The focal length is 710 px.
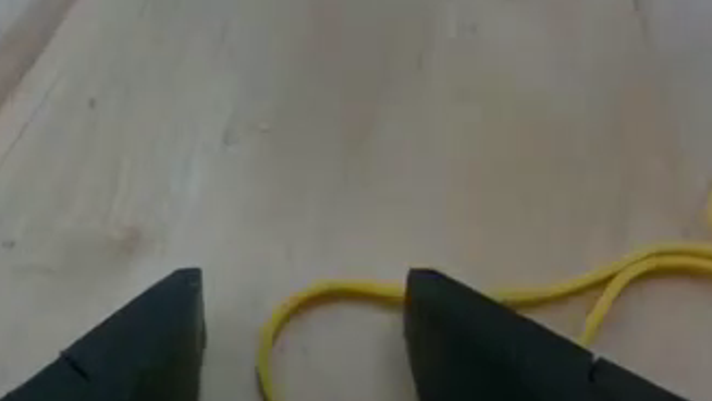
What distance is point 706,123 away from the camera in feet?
0.52

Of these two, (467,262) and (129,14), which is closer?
(467,262)

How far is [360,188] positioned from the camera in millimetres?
132

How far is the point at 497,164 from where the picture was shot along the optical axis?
0.464 feet

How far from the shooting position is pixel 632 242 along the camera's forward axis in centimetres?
13.4

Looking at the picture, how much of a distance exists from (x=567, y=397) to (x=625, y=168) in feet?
0.28

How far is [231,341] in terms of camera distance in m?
0.11

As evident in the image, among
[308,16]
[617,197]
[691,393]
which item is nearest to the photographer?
[691,393]

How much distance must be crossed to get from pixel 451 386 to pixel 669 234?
65 millimetres

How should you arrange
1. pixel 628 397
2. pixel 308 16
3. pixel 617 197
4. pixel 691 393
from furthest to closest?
pixel 308 16 → pixel 617 197 → pixel 691 393 → pixel 628 397

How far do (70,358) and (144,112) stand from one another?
0.242 ft

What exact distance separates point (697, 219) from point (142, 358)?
0.11m

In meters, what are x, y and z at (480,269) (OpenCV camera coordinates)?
(0.020, 0.012, 0.125)

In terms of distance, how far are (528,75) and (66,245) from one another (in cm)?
10.4

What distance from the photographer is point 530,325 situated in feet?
0.29

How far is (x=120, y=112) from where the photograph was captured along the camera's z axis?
0.13 metres

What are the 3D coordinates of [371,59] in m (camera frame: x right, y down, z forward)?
(0.003, -0.031, 0.156)

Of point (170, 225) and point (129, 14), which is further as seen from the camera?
point (129, 14)

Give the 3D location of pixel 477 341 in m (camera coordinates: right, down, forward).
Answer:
(0.014, 0.016, 0.085)

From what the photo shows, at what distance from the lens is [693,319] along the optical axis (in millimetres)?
126

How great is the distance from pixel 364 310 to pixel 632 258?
0.05 metres

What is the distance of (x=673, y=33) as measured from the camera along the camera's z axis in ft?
0.59

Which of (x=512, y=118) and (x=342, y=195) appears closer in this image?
(x=342, y=195)
